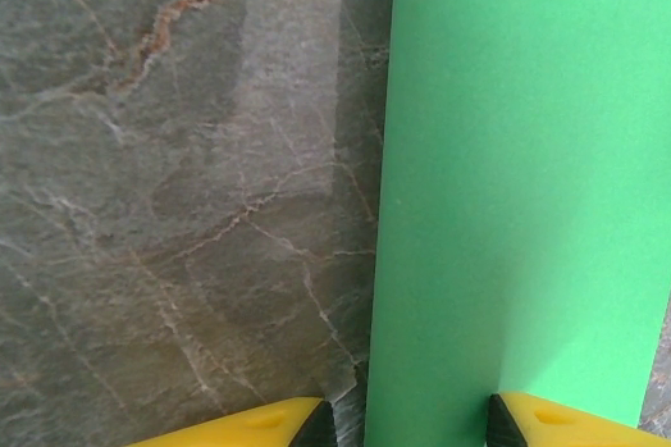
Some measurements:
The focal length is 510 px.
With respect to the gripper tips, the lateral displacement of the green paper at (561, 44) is 26 mm to the right.
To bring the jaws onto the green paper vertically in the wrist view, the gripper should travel 63 mm up.
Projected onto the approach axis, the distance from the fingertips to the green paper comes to 20 mm.
